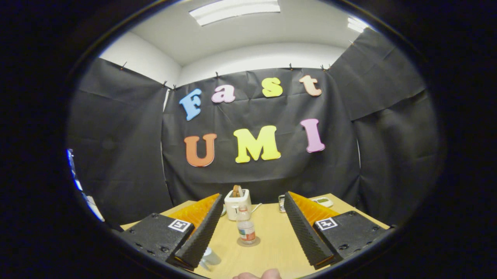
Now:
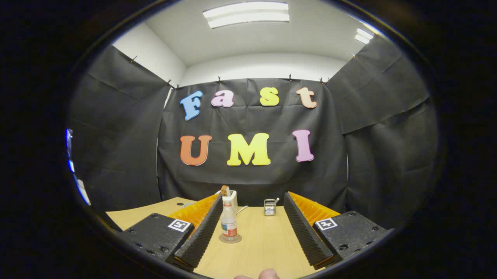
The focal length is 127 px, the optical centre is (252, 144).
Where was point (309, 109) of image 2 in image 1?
[314, 97]
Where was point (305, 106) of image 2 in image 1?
[310, 94]
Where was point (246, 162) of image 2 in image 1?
[255, 157]
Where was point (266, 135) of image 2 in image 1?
[273, 128]
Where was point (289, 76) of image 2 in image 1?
[290, 65]
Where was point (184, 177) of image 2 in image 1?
[193, 179]
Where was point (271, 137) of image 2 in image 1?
[279, 129]
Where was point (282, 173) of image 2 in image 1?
[293, 165]
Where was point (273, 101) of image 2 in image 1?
[276, 92]
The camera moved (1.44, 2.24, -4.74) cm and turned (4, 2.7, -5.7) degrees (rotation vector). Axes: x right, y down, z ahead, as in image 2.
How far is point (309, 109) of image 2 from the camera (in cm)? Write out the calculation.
Same point in image 1: (314, 97)
Lens distortion: too large to triangulate
Depth ~ 109.8 cm
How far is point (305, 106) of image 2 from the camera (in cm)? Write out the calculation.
Same point in image 1: (310, 94)
Lens distortion: too large to triangulate
Depth ~ 110.7 cm
